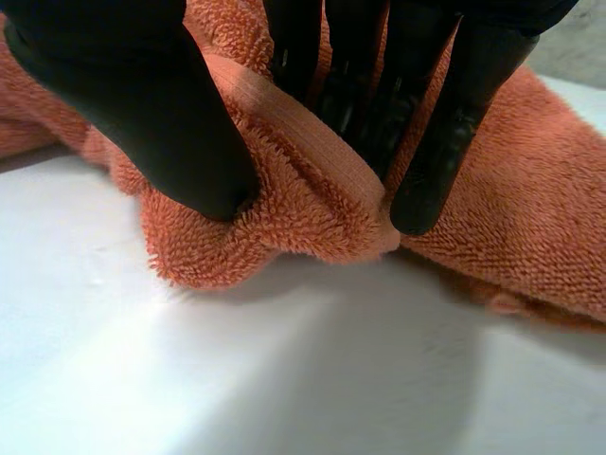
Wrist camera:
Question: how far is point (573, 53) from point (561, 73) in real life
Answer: 0.026 m.

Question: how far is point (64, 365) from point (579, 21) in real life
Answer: 0.651 m.

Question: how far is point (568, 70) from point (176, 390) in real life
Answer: 0.626 m.

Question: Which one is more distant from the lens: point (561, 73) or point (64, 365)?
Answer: Point (561, 73).

